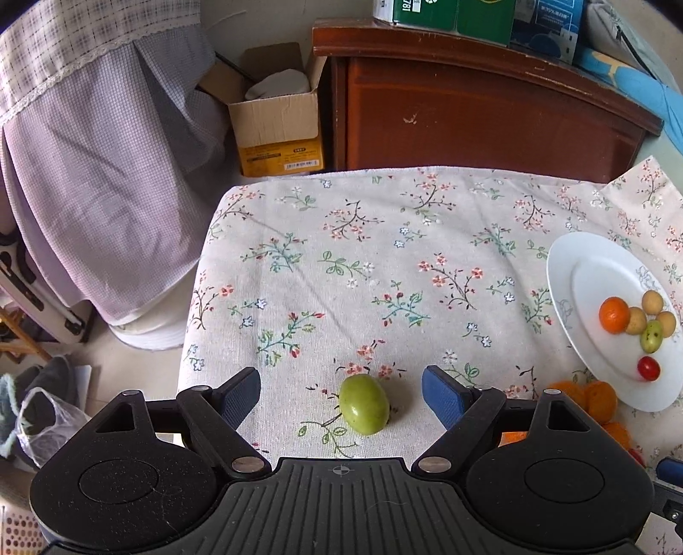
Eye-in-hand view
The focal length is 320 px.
- Is the 5cm opening of the gripper wide enough for the green fruit at [363, 403]?
[1] No
[2] Yes
- 2
- Is the cardboard box at [278, 139] closer to the camera or farther from it than the green fruit at [363, 403]?
[1] farther
[2] closer
- 1
